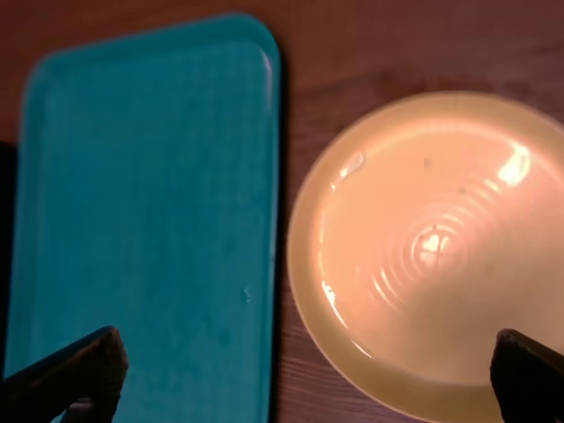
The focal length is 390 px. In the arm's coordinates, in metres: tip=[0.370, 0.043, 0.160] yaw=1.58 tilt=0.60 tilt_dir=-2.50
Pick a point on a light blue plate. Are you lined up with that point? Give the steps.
Light blue plate: pixel (145, 234)
Where the gripper would land, going straight down: (402, 274)
Gap right in the image ≈ -0.221 m
Gap up in the image ≈ 0.021 m
Image right, in the arm's axes = (cos(yaw), sin(yaw)) = (cos(1.58), sin(1.58)) = (-0.009, 1.000)
Image up, in the arm's axes = (-sin(yaw), cos(yaw)) = (-1.000, -0.009)
Move = gap right × image right + gap up × image up = -0.221 × (-0.009, 1.000) + 0.021 × (-1.000, -0.009) = (-0.019, -0.221) m
Target = tip + move = (0.370, 0.043) + (-0.019, -0.221) = (0.351, -0.178) m
Length of the move = √((-0.019)² + (-0.221)²) = 0.222 m
Lined up (within 0.02 m)? 0.222 ≥ 0.02, so no
